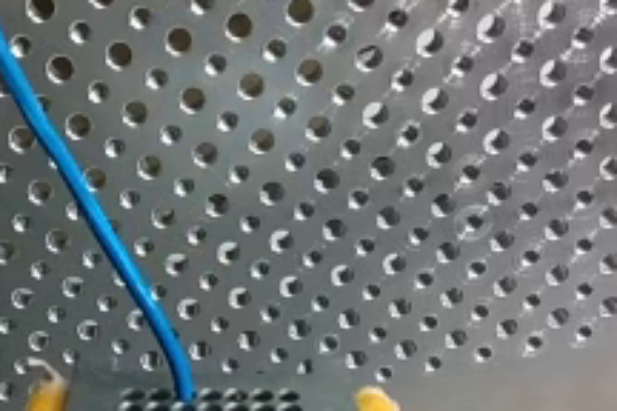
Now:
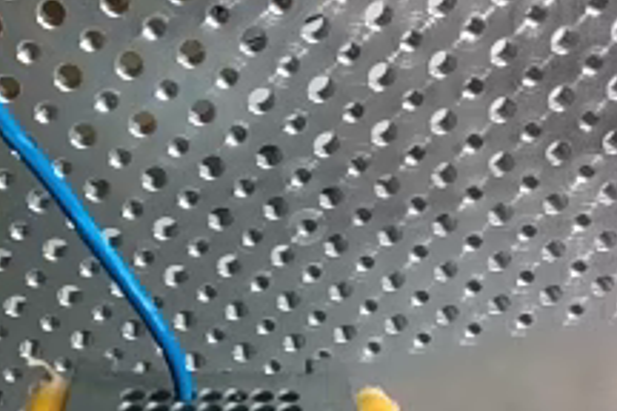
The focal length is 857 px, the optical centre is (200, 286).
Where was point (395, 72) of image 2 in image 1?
[447, 96]
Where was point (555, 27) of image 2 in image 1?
[603, 47]
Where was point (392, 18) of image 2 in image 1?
[443, 45]
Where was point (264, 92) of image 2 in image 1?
[320, 119]
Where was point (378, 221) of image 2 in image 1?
[435, 239]
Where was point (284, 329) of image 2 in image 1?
[346, 349]
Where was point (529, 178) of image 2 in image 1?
[583, 193]
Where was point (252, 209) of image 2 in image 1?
[313, 233]
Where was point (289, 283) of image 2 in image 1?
[349, 301]
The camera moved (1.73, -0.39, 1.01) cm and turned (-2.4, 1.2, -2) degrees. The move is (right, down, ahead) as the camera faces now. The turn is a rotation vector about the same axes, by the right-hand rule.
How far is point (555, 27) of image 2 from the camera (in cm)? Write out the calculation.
Match in image 1: (603, 47)
Lens distortion: small
With the camera's turn undone = (603, 47) rotated by (2.4, -1.2, 2) degrees = (595, 24)
Parallax in x = 595 - 555 = 40 px
Pixels from centre = 595 - 200 = 395 px
Depth = (focal length * move right - pixels from centre * move ahead) / parallax = (857 * 1.73 - 395 * 1.01) / 40 = (1482.61 - 398.95) / 40 = 1083.66 / 40 = 27.1 cm
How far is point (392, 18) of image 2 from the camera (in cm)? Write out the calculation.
Match in image 1: (443, 45)
Lens distortion: small
With the camera's turn undone = (443, 45) rotated by (2.4, -1.2, 2) degrees = (436, 16)
Parallax in x = 436 - 392 = 44 px
Pixels from centre = 436 - 200 = 236 px
Depth = (focal length * move right - pixels from centre * move ahead) / parallax = (857 * 1.73 - 236 * 1.01) / 44 = (1482.61 - 238.36) / 44 = 1244.25 / 44 = 28.3 cm
